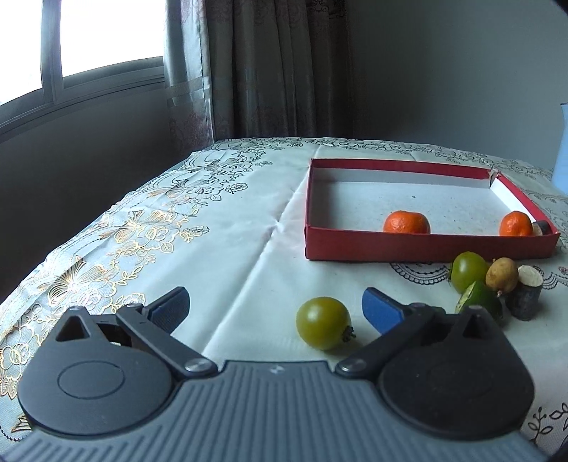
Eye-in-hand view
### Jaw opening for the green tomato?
about 3.3 centimetres

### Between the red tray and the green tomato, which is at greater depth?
the red tray

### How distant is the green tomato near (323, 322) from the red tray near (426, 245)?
about 12.3 centimetres

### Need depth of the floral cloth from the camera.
about 29.8 centimetres

